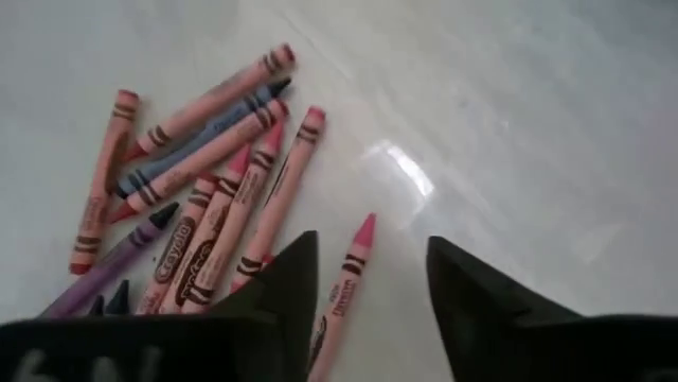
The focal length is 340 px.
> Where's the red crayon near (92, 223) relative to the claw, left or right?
Left
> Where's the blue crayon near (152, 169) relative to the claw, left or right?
Left
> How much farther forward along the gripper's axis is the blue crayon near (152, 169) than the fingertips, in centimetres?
Around 4.5 cm
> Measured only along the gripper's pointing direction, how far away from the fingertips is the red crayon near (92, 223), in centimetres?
Around 3.4 cm
